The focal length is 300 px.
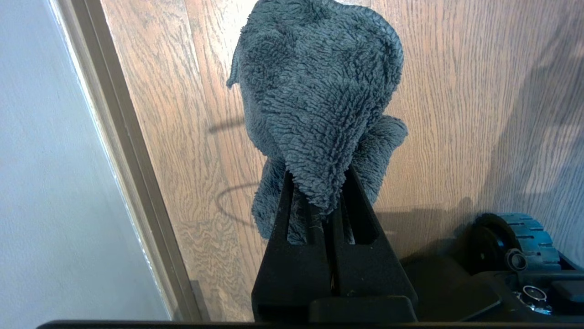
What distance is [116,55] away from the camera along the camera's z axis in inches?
16.98

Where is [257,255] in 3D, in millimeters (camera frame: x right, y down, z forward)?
(-68, 169, 590)

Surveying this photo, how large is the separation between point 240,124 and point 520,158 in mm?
468

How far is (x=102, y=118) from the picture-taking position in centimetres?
40.7

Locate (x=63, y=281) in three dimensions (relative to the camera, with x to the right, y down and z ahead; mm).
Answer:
(-262, 128, 341)

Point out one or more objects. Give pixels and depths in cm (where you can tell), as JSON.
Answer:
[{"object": "pale wall", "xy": [55, 183], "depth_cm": 33.5}, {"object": "fuzzy grey cloth", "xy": [319, 91]}]

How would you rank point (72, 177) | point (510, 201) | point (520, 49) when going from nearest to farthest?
point (72, 177) → point (520, 49) → point (510, 201)

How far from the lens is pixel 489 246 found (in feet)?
1.54

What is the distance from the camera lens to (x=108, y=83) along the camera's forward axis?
0.41 metres

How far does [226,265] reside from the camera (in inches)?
23.65

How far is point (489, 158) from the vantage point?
49.6 centimetres

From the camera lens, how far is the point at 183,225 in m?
0.56

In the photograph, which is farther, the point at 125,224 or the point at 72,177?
the point at 125,224

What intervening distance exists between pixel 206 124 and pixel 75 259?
9.88 inches

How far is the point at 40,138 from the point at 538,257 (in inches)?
25.59

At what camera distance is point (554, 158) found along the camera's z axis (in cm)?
49.3

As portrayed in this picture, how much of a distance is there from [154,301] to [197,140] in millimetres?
291

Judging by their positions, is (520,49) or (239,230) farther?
(239,230)
